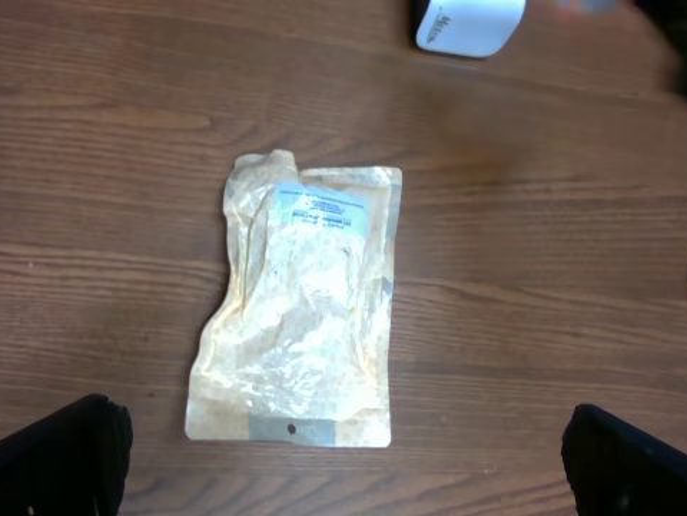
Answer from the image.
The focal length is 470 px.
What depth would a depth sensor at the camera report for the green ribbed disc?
not in this picture
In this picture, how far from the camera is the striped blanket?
striped blanket not found
the depth at the pale pouch?
35.2 cm
Depth reading at the surface at 88,122?
36.6 cm
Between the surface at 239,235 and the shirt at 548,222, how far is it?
can't see any shirt
Which is farther from the spot the photo was taken from, the surface at 653,181 or the surface at 175,242?
the surface at 653,181
